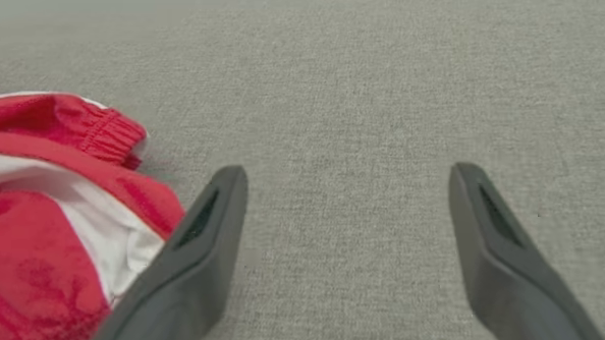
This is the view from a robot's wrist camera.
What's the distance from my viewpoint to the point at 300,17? 34.7 centimeters
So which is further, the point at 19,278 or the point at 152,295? the point at 19,278
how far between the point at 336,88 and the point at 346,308 13.1 centimeters
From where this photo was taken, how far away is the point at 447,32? 29.6 centimeters
